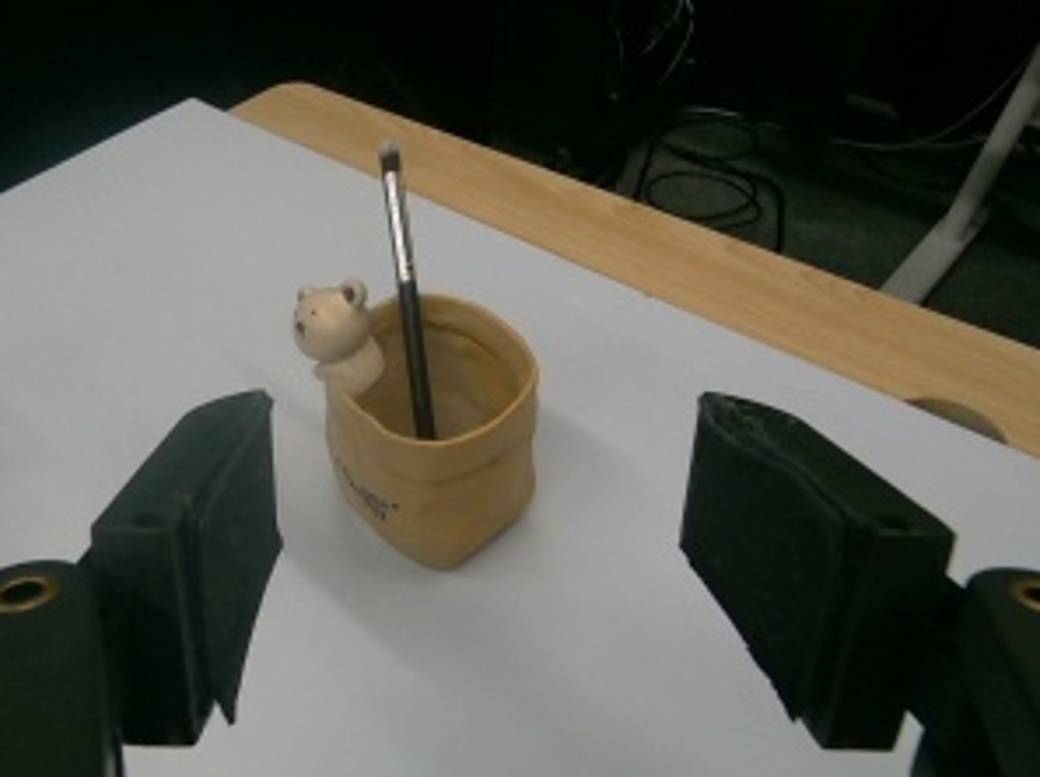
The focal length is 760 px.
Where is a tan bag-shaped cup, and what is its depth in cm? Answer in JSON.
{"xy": [439, 491], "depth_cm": 25.5}
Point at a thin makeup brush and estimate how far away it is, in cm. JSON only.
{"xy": [393, 183], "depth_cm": 27.1}
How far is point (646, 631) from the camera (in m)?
0.272
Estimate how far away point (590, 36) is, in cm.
154.7
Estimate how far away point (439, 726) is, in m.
0.256
